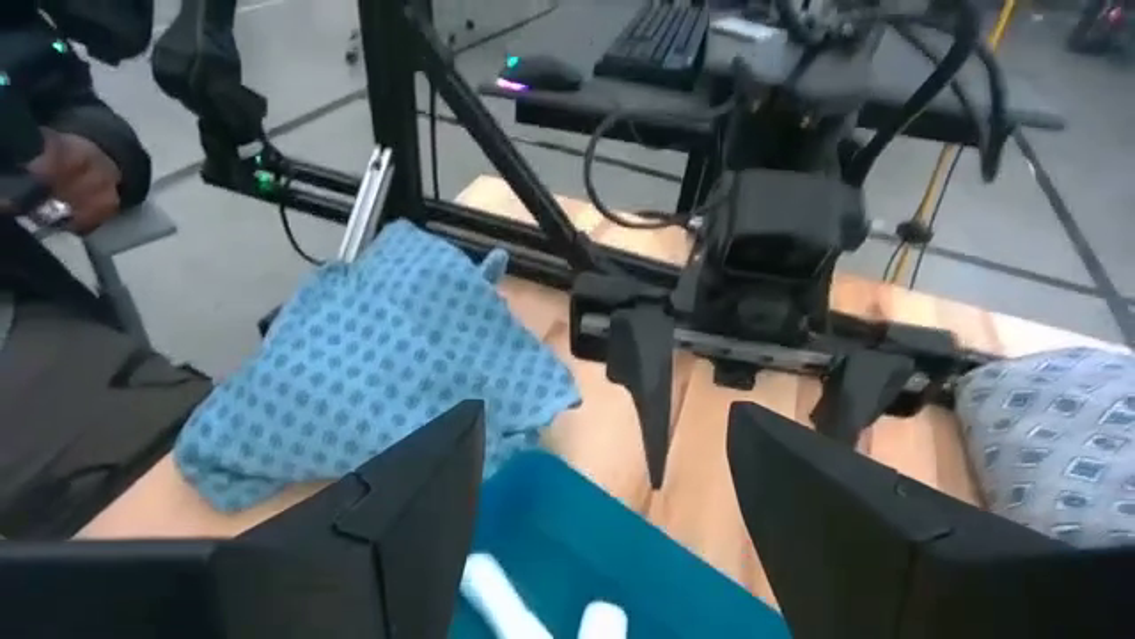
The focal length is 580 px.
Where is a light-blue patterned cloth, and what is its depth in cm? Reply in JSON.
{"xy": [396, 339], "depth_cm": 38.6}
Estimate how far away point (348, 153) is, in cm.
258.2
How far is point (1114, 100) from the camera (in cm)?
422.3
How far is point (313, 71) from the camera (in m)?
3.284
